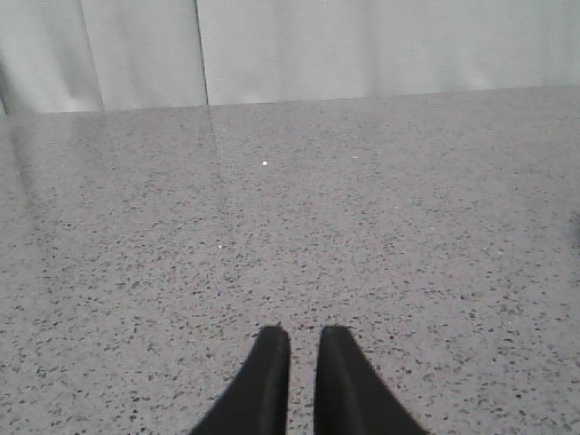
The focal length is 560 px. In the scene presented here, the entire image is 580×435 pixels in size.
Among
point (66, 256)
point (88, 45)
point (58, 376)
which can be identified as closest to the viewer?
point (58, 376)

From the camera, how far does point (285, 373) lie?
0.304ft

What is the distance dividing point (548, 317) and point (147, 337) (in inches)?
7.15

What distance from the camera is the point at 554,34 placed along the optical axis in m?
0.58

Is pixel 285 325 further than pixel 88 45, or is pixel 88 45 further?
pixel 88 45

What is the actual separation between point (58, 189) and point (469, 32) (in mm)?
429

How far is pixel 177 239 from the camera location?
35.1 cm

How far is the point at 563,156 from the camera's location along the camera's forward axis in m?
0.42

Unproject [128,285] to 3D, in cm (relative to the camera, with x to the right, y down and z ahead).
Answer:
(-8.6, 3.6, 30.7)

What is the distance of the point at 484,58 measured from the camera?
0.60 metres

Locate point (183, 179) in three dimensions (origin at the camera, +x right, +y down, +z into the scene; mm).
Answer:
(-83, -30, 442)

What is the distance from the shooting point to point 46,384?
0.792 ft

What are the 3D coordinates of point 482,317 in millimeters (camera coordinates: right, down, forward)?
(87, 45, 255)

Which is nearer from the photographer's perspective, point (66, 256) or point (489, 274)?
point (489, 274)

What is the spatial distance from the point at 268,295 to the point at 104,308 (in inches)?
3.24

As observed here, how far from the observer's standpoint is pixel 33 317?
11.27 inches

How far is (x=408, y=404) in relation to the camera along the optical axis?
21.2 cm

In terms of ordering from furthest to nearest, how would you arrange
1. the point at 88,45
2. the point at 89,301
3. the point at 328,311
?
the point at 88,45
the point at 89,301
the point at 328,311

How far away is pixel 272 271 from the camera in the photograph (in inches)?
12.05

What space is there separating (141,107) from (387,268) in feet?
1.46

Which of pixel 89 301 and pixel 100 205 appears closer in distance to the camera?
pixel 89 301

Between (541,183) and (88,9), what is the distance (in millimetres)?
488
